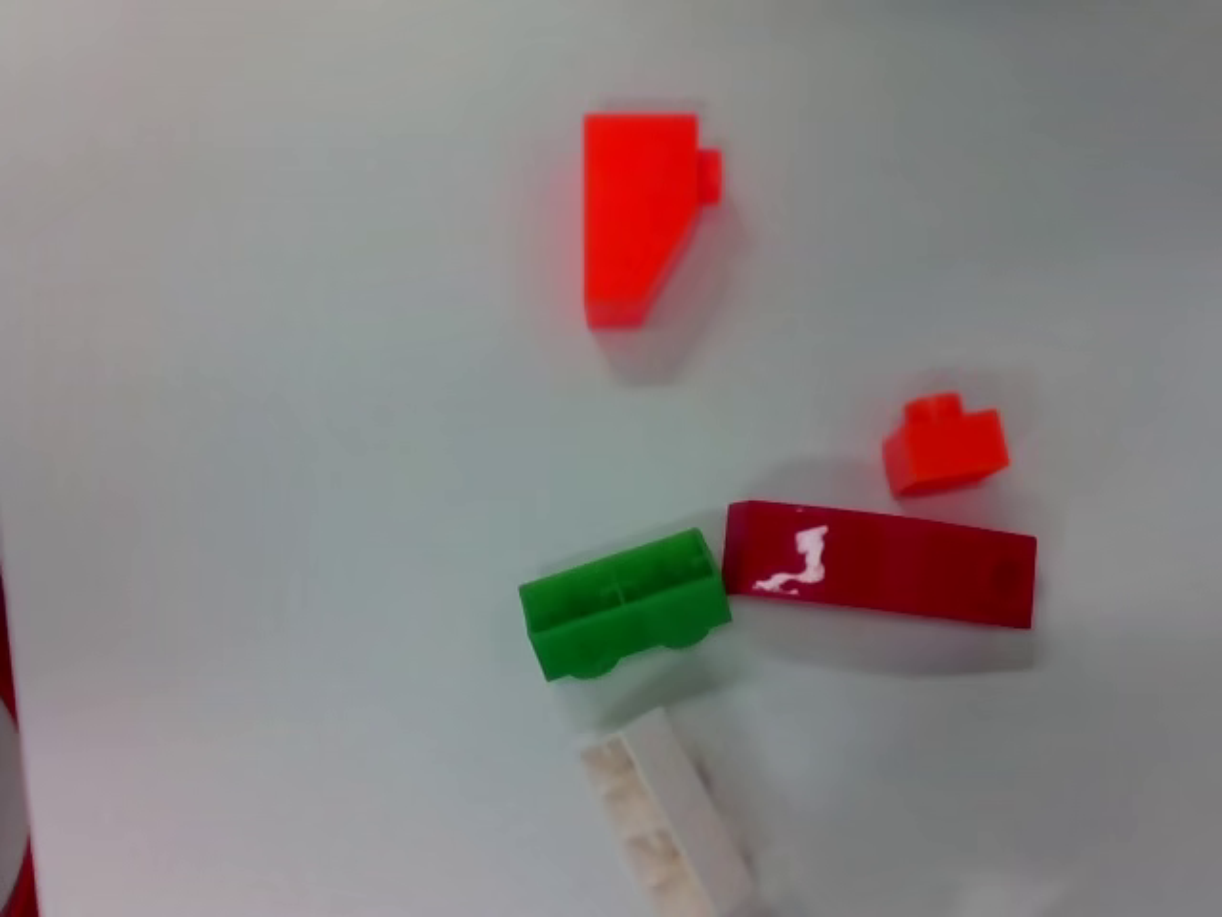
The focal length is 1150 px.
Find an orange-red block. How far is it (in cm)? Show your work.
Pixel: (944, 447)
Endpoints: (884, 453), (1002, 429)
Size in the image = sqrt((1002 - 884)^2 + (453 - 429)^2) = 120 px
True size: about 1.8 cm
Distance from the camera = focal length * true size / size in the image = 1150 * 1.8 / 120 = 17.2 cm
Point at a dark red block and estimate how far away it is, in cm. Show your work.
Pixel: (821, 554)
Endpoints: (726, 544), (1033, 581)
Size in the image = sqrt((1033 - 726)^2 + (581 - 544)^2) = 309 px
True size: about 4.8 cm
Distance from the camera = focal length * true size / size in the image = 1150 * 4.8 / 309 = 17.9 cm
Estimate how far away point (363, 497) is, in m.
0.193
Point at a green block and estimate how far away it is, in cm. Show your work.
Pixel: (646, 597)
Endpoints: (532, 640), (720, 577)
Size in the image = sqrt((720 - 532)^2 + (640 - 577)^2) = 198 px
True size: about 3.0 cm
Distance from the camera = focal length * true size / size in the image = 1150 * 3.0 / 198 = 17.4 cm
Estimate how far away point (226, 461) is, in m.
0.194
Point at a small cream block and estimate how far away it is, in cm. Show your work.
Pixel: (680, 854)
Endpoints: (622, 849), (710, 804)
Size in the image = sqrt((710 - 622)^2 + (849 - 804)^2) = 99 px
True size: about 1.6 cm
Distance from the camera = focal length * true size / size in the image = 1150 * 1.6 / 99 = 18.6 cm
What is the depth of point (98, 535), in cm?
19.2
